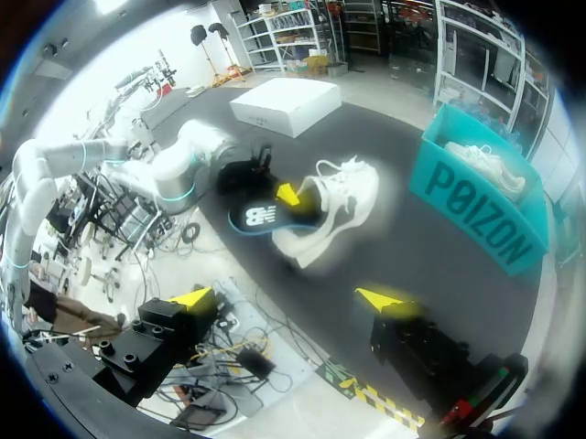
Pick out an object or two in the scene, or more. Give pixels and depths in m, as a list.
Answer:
- white shoe [334, 207]: 0.336 m

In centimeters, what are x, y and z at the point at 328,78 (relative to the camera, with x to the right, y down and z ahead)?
(72.3, -248.7, 261.3)

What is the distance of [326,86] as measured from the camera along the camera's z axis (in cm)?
58.9

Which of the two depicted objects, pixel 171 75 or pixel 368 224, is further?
pixel 171 75

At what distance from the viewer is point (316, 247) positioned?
357 mm

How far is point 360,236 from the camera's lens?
15.18 inches

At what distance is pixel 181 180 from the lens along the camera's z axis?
343mm

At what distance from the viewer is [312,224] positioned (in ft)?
1.07

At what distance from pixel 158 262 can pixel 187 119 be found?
49.09 inches

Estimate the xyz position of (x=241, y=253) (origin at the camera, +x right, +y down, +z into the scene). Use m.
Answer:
(-0.105, 0.074, 0.436)

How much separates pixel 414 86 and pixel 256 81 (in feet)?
10.06

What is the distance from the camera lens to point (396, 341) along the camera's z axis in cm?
6.6

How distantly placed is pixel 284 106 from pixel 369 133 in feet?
0.95

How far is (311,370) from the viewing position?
0.78 m

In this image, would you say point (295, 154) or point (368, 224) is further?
point (295, 154)

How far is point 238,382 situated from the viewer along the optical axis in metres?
0.74

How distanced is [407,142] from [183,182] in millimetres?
633

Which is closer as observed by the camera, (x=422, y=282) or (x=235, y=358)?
(x=422, y=282)
